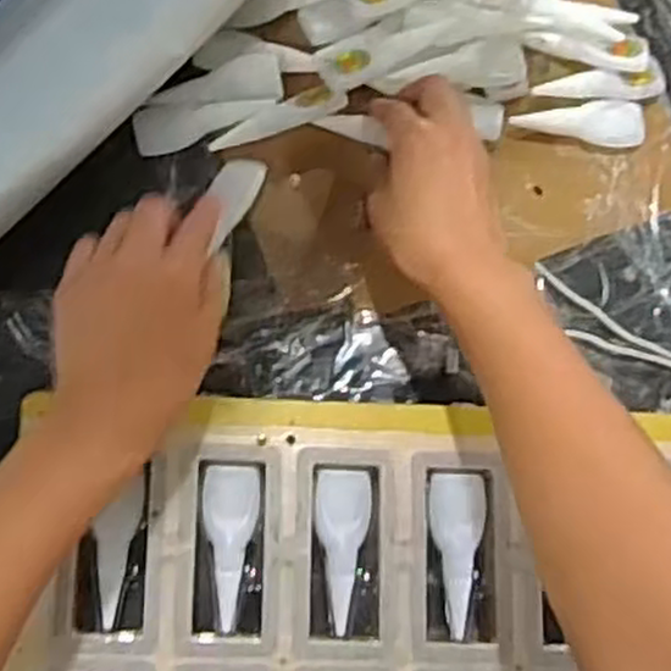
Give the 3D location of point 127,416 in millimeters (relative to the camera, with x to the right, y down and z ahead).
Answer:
(-93, 36, 399)

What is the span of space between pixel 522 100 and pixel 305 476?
0.910ft

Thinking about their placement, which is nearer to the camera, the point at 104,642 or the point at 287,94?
the point at 104,642

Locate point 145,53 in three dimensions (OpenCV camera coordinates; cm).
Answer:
(-10.5, -15.5, 50.2)

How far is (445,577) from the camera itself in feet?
1.634

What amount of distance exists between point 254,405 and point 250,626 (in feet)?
0.387

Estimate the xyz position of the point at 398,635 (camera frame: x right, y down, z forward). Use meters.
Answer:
(0.032, 0.157, 0.478)

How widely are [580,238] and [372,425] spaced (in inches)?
7.28

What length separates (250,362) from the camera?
0.540 metres

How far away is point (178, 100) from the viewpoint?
21.96 inches

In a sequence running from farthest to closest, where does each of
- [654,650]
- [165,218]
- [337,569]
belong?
[337,569] > [165,218] > [654,650]

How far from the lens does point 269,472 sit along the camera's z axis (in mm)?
491

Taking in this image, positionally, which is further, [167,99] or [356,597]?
[167,99]

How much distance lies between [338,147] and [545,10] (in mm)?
153

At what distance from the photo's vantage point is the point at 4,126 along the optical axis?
473 mm

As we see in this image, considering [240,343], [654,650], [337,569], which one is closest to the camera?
[654,650]

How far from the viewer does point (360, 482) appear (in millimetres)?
502

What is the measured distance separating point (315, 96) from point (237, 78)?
49 mm

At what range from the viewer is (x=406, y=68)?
0.559m

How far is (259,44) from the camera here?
564mm

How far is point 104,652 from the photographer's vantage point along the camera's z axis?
18.13 inches

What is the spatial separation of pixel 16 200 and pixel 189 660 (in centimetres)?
26.2

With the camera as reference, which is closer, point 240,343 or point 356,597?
point 356,597
